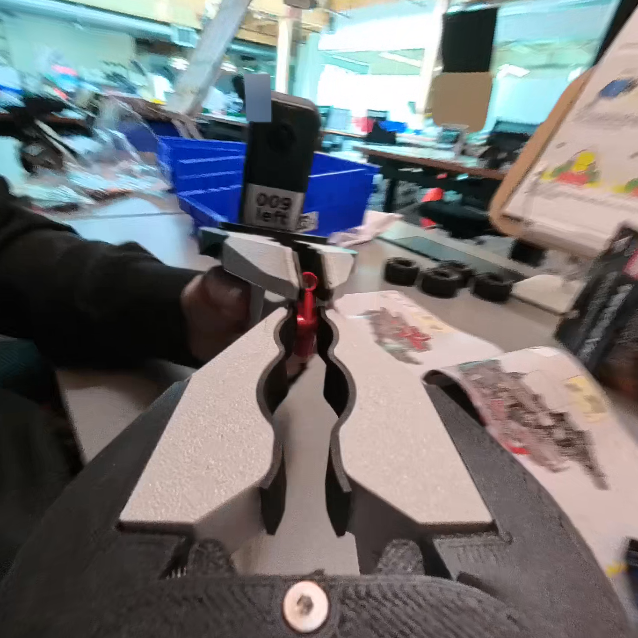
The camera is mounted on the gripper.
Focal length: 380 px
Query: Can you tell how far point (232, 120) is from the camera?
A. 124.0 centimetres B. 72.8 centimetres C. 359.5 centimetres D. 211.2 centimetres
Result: C
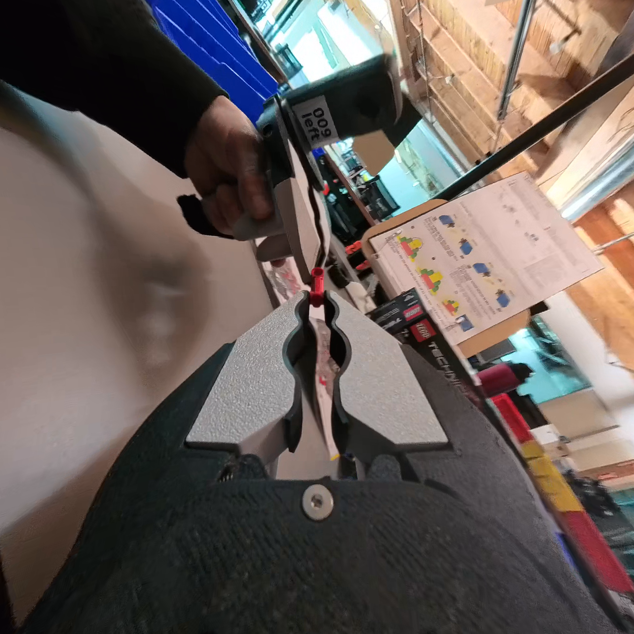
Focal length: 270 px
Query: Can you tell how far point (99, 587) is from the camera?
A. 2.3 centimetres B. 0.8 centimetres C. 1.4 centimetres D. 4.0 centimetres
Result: D
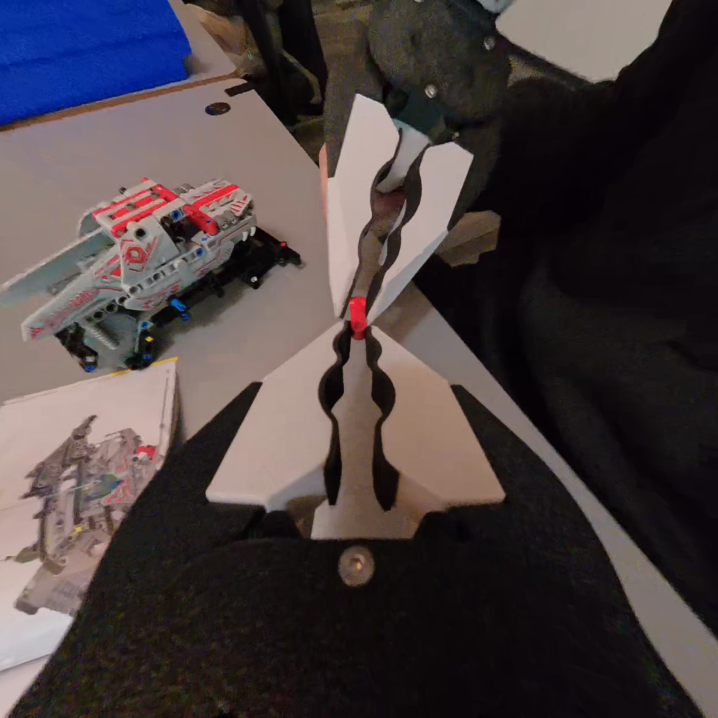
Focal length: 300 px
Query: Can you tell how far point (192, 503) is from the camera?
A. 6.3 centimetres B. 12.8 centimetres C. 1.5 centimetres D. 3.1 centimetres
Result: A
